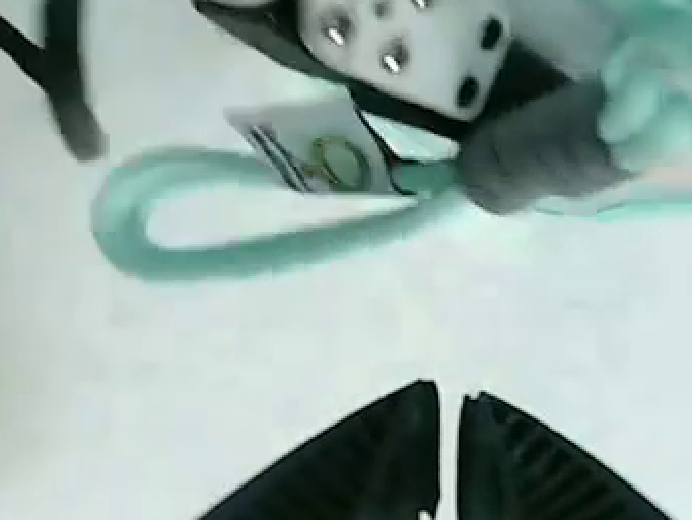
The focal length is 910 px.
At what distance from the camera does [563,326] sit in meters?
0.357

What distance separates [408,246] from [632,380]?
120 millimetres

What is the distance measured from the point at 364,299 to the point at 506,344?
2.47 inches

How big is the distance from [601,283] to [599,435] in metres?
0.064

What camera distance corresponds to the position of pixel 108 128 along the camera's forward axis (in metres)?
0.290

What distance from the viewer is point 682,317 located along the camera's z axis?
379mm

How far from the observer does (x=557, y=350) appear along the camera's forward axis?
0.358m

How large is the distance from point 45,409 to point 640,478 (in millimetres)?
236

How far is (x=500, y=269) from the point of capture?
34.5 cm

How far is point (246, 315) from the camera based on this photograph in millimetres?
310

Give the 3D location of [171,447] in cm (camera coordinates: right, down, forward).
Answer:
(-5.5, 6.0, 30.5)

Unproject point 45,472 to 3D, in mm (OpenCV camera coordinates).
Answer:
(-88, 63, 292)

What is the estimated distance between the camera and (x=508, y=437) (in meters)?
0.120

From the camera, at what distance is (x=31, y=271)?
0.285 metres

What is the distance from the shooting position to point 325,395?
1.060 feet

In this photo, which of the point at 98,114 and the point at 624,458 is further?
the point at 624,458

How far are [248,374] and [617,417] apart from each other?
15.9 cm

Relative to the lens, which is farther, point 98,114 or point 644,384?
point 644,384

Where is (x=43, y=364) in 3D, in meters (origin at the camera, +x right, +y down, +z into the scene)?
(-0.088, 0.031, 0.289)
